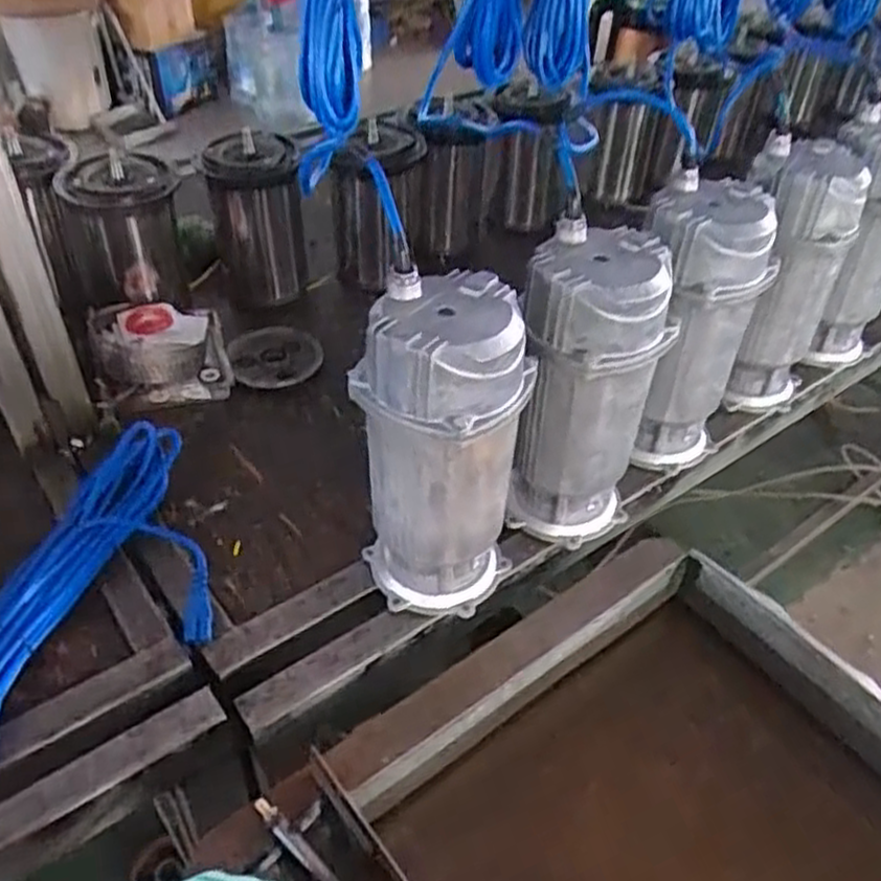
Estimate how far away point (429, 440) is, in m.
0.634
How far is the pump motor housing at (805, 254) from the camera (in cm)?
92.8
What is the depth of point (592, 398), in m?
0.698
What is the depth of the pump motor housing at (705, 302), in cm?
84.4
